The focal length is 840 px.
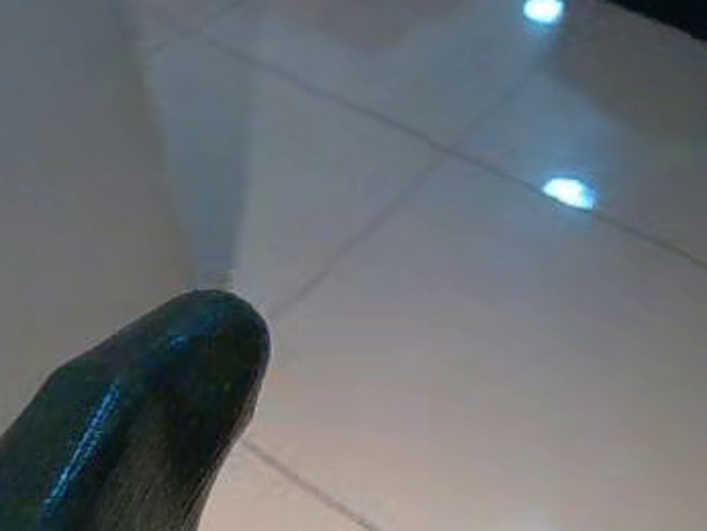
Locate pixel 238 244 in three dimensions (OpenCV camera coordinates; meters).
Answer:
(-0.150, -0.027, 1.112)

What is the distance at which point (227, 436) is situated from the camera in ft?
0.318

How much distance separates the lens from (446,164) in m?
1.191

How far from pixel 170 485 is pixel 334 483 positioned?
842 mm

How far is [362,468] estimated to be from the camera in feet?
2.968

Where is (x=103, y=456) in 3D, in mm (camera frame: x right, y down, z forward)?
(-20, 16, 69)

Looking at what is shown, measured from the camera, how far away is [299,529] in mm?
869

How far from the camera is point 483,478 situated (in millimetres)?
888

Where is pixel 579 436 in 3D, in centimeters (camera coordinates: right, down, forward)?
(25.1, 19.1, 90.9)

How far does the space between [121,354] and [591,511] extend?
860 mm

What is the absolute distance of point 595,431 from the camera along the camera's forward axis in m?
0.909

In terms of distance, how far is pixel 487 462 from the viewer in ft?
2.944

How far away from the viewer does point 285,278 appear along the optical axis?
107.0 cm

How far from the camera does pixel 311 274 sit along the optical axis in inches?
42.24

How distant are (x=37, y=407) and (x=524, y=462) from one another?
0.870 meters
